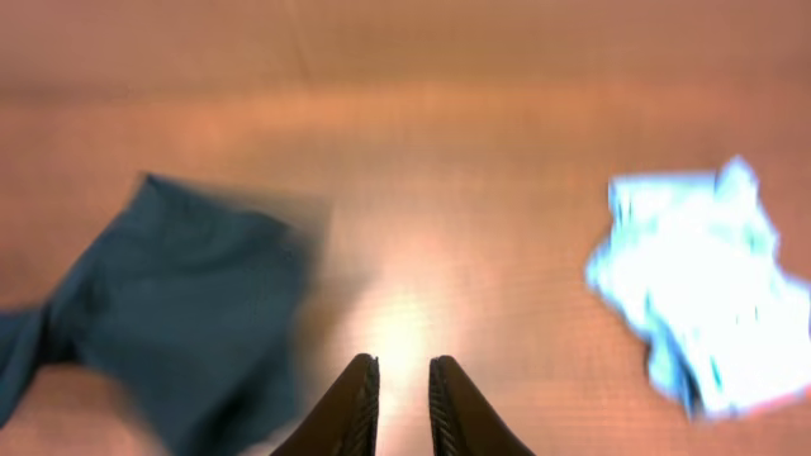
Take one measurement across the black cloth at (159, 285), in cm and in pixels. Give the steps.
True size ~ 23.7 cm
Edges: (140, 410), (176, 185)
Size in the image = sqrt((176 - 140)**2 + (410 - 185)**2) = 228 px
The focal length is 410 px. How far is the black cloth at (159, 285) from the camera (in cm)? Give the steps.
Depth = focal length * true size / size in the image = 410 * 23.7 / 228 = 42.6 cm
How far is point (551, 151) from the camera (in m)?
0.488
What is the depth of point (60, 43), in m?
0.436
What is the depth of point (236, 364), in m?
0.402
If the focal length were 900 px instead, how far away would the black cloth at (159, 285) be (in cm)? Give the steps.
Depth = focal length * true size / size in the image = 900 * 23.7 / 228 = 93.6 cm
